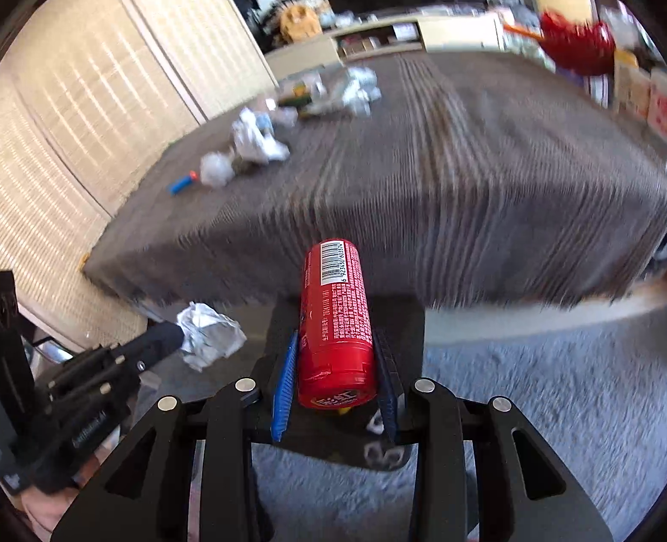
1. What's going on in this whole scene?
A black gripper is holding a red container with white print and a barcode above a grey carpet. Behind it is a surface covered with a dark striped cloth, with crumpled plastic and other small items on it. Woven-look panels stand to the left, and a pale cabinet and more clutter sit at the back.
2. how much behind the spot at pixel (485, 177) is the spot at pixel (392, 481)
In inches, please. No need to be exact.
About 8 in further away.
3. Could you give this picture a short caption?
A black gripper holds a red container in front of a table draped in striped cloth.
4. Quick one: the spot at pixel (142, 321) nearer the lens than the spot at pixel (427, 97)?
nope
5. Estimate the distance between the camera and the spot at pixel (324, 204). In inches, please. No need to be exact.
Roughly 7 in.
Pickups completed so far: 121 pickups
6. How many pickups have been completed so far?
So far, 121 pickups have been completed.
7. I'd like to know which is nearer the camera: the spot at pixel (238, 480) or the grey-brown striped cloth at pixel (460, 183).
The spot at pixel (238, 480), by the look of it.
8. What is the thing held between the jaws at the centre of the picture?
A red container with white print
